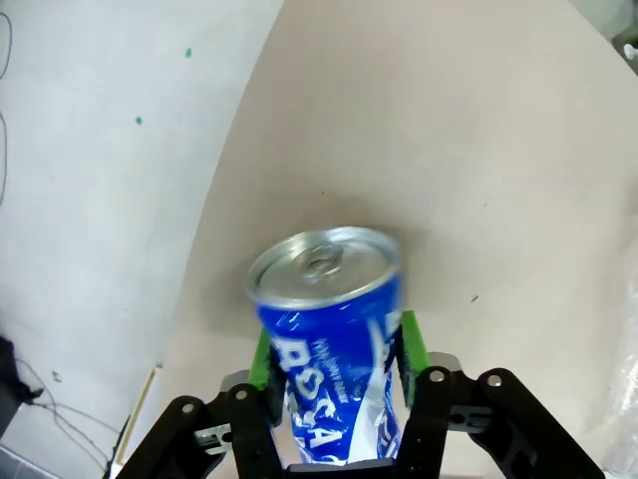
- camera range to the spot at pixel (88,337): 1246 mm
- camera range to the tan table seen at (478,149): 135 mm
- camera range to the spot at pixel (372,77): 124 mm
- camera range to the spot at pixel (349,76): 124 mm
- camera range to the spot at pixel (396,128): 132 mm
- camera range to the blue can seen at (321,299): 118 mm
